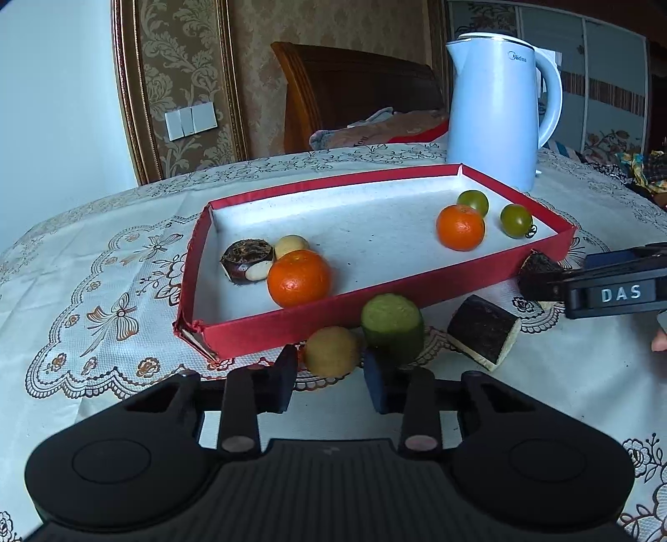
<question>Which is farther from the spot the photo was taken from, point (203, 168) or point (497, 303)?</question>
<answer>point (203, 168)</answer>
<question>Camera-to-point (65, 300) range?</question>
<answer>9.4 inches</answer>
<question>What depth would a depth sensor at the camera report for point (482, 351)?</question>
<answer>5.8 inches</answer>
<question>distance from point (497, 303) to point (484, 82)?</question>
<answer>12.9 inches</answer>
<question>I want to know how far point (467, 25) is from the camera.</question>
<answer>94.8 inches</answer>
<question>Not the pixel distance, the real one: how far is point (65, 300) from point (470, 257)?</question>
<answer>15.7 inches</answer>
